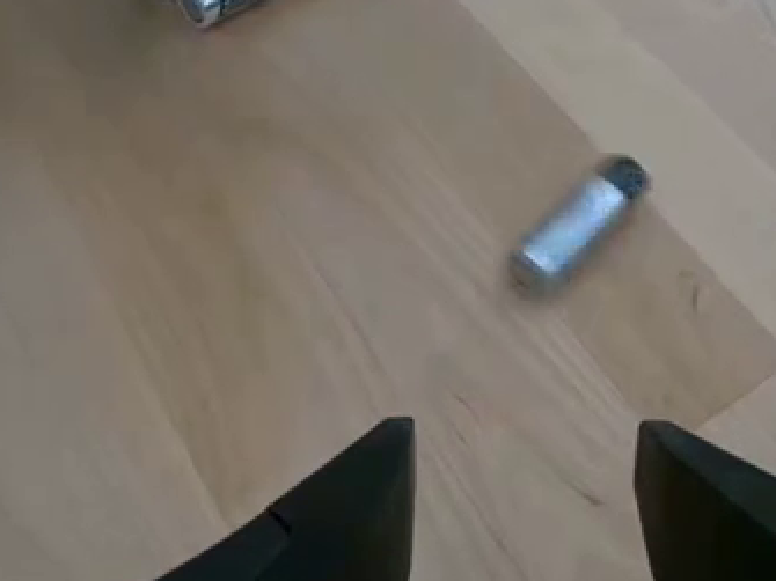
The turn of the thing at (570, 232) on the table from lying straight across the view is 48 degrees.
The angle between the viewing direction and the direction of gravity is 33 degrees.
